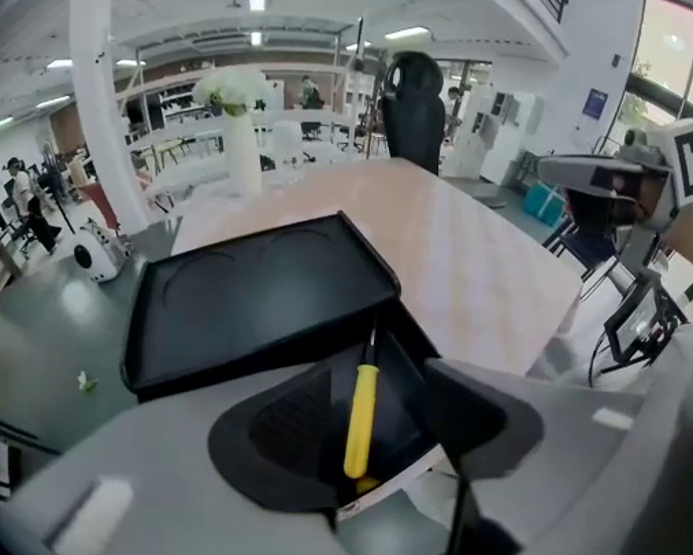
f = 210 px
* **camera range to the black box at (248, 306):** 18cm
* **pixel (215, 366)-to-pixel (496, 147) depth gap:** 255cm
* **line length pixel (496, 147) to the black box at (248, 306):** 441cm
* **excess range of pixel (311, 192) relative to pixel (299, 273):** 25cm
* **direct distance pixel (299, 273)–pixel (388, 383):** 14cm
